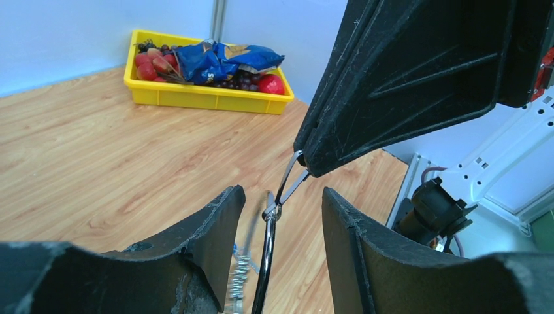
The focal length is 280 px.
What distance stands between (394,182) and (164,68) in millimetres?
580

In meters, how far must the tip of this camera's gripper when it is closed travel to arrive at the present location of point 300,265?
0.336

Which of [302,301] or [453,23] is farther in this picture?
[302,301]

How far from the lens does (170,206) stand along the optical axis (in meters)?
0.456

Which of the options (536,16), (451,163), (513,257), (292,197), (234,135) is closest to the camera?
(513,257)

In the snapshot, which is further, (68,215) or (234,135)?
(234,135)

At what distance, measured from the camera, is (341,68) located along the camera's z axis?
0.345ft

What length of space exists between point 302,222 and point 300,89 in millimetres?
496

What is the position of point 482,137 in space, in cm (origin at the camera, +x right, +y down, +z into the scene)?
(48.9, -5.4, 68.1)

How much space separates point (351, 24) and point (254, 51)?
58.7 cm

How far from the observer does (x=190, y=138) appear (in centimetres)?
57.9

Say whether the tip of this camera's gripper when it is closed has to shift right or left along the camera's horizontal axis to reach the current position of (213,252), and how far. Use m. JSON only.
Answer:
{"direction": "left", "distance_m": 0.021}

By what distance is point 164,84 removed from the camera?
577mm

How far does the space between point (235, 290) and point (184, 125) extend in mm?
360

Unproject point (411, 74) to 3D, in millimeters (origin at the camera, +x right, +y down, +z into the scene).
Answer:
(49, -32, 106)

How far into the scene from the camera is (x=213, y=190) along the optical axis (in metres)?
0.503

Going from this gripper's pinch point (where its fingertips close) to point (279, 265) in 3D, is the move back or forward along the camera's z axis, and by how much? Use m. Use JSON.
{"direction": "forward", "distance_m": 0.289}

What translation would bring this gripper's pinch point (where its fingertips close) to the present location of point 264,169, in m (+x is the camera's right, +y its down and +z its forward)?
(-0.034, 0.001, 0.430)

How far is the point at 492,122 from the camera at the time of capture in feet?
2.150

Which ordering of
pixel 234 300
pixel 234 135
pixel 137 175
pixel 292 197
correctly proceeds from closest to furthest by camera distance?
pixel 234 300 < pixel 137 175 < pixel 292 197 < pixel 234 135

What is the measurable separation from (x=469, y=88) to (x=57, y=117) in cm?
63.9

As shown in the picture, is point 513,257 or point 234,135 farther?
point 234,135

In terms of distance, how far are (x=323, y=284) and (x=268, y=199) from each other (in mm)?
174

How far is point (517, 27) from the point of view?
9.5 centimetres

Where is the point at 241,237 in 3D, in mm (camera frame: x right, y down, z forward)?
(-65, 125, 453)

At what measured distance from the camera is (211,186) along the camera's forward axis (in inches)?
20.05

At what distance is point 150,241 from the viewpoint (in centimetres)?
7.9
